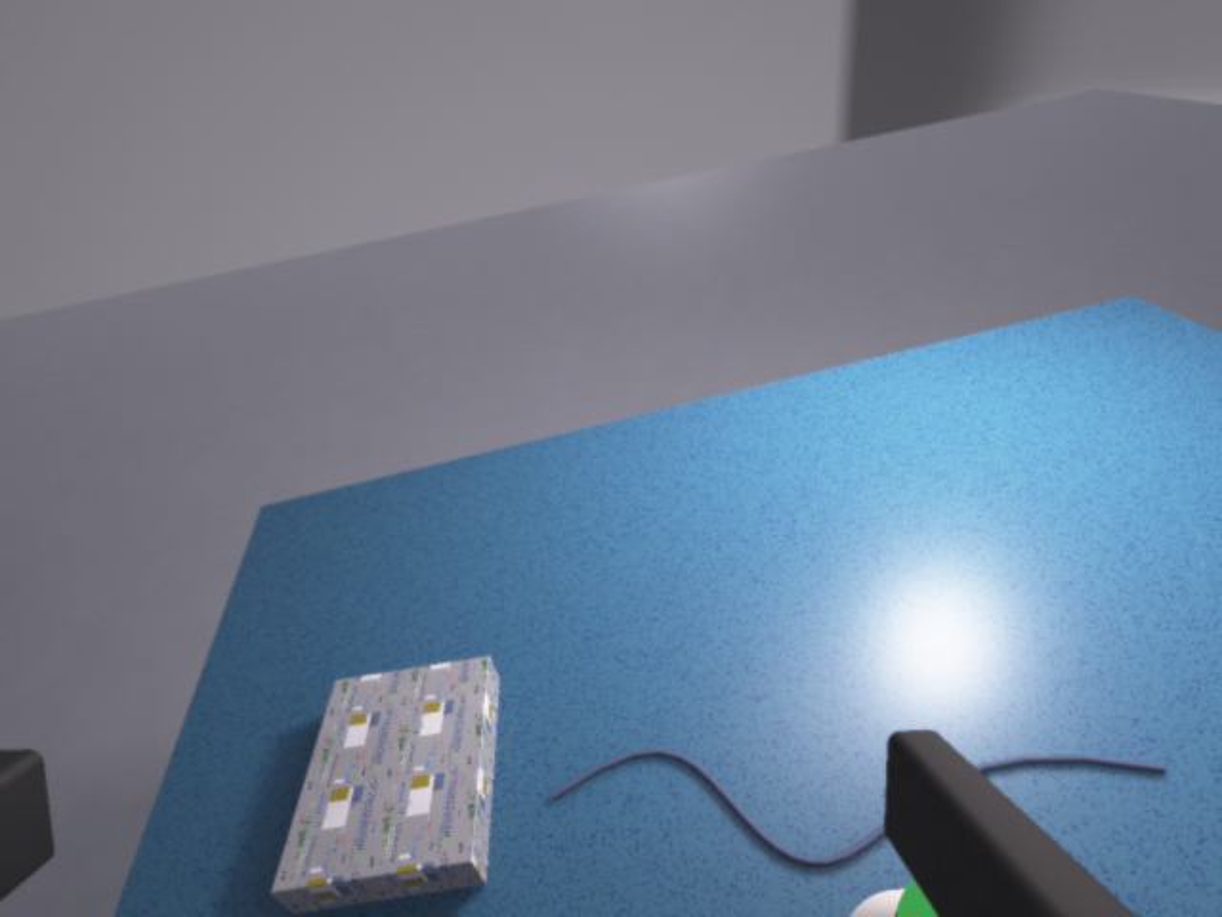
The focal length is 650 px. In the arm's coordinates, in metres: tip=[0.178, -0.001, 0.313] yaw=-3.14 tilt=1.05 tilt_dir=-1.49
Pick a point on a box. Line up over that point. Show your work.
Box: pixel (396, 789)
Going straight down, the gripper lands: below the picture
Offset right in the picture ≈ -0.162 m
Offset up in the picture ≈ 0.167 m
Picture right, in the arm's axes = (cos(yaw), sin(yaw)) = (cos(-3.14), sin(-3.14)) = (-1.000, -0.002)
Picture up, in the arm's axes = (-sin(yaw), cos(yaw)) = (0.002, -1.000)
Move = offset right × picture right + offset up × picture up = -0.162 × (-1.000, -0.002) + 0.167 × (0.002, -1.000) = (0.162, -0.167) m
New position = tip + move = (0.178, -0.001) + (0.162, -0.167) = (0.340, -0.168) m
Length of the move = √(0.162² + (-0.167)²) = 0.233 m
Already lined up (within 0.02 m)? 0.233 ≥ 0.02, so no
